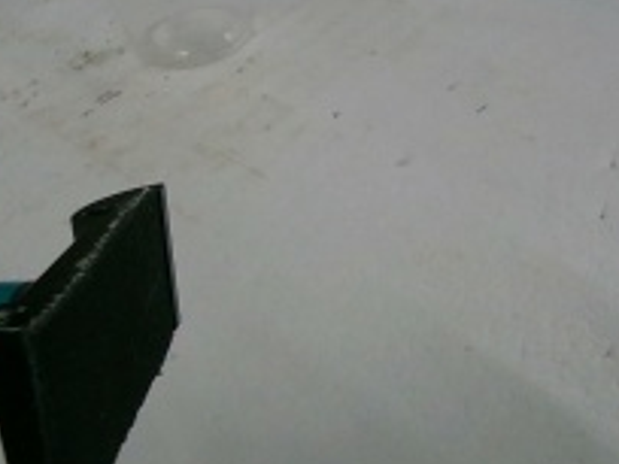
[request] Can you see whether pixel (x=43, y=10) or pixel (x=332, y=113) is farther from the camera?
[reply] It's pixel (x=43, y=10).
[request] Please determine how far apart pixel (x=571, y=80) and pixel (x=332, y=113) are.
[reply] It's about 7.4 centimetres.
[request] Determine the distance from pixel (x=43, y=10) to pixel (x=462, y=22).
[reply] Just about 18.2 centimetres.
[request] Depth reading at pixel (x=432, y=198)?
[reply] That's 16.9 centimetres.
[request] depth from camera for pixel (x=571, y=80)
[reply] Approximately 19.4 centimetres.
